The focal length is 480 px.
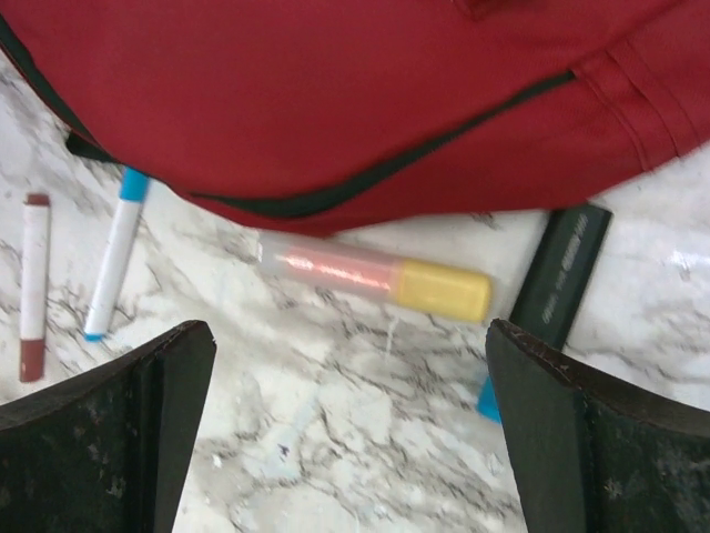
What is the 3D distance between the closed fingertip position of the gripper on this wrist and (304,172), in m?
0.079

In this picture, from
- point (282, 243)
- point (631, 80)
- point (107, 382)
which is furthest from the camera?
point (282, 243)

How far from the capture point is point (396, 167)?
0.607ft

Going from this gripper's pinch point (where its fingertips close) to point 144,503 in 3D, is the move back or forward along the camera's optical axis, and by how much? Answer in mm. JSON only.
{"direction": "back", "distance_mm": 45}

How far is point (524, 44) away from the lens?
177mm

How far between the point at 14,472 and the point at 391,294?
0.566 feet

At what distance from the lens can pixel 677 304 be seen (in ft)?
0.669

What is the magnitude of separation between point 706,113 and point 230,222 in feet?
0.711

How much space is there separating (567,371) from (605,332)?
13.6cm

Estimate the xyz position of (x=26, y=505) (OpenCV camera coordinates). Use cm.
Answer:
(-4.7, 3.4, 6.9)

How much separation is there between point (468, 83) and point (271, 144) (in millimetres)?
82

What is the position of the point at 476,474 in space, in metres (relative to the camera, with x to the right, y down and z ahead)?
(0.061, 0.105, 0.240)

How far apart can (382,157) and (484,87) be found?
46 mm

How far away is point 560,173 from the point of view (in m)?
0.177

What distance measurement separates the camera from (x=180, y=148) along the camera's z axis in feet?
0.687

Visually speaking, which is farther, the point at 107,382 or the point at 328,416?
the point at 328,416

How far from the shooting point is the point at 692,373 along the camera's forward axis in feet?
0.672

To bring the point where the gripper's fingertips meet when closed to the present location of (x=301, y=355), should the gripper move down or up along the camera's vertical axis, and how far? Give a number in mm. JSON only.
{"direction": "down", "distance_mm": 29}

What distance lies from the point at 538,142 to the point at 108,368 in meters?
0.151

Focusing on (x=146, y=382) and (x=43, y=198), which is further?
(x=43, y=198)

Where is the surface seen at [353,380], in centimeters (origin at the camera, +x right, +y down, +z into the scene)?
(-0.1, 6.0, 25.4)

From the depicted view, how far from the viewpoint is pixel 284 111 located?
0.198 m

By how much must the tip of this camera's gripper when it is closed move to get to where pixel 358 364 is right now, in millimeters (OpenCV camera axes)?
(4, 32, 103)

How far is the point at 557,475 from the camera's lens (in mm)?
94

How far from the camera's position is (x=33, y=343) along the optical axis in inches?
12.29

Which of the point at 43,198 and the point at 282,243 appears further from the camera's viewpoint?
the point at 43,198

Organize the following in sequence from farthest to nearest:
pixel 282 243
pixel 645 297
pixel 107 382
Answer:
1. pixel 282 243
2. pixel 645 297
3. pixel 107 382
